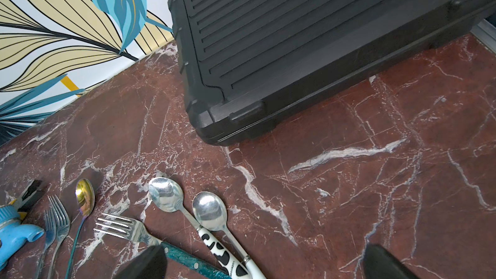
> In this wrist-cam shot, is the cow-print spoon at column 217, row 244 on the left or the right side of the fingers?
From the hand's current position, the cow-print spoon at column 217, row 244 is to the left.
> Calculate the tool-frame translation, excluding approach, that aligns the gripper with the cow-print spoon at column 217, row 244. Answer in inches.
To center the cow-print spoon at column 217, row 244 on the tool axis, the gripper moves 2 in to the left and 5 in down.
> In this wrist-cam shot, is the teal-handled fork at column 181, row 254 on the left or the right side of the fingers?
From the hand's current position, the teal-handled fork at column 181, row 254 is to the left.
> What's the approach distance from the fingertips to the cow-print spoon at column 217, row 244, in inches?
For the fingertips to be even with the cow-print spoon at column 217, row 244, the arm must advance 4 in.
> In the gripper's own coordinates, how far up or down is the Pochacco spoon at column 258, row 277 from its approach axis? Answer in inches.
The TCP, moving up or down in the gripper's frame to center on the Pochacco spoon at column 258, row 277, needs to go 5 in down.
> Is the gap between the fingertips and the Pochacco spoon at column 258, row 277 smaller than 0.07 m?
No.
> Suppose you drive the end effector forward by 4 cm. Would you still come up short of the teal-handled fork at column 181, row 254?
Yes.
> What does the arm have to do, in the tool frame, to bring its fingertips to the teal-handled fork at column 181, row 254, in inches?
Using the gripper's own axes, the move from the fingertips to the teal-handled fork at column 181, row 254 is 4 in to the left, 6 in down and 4 in forward.
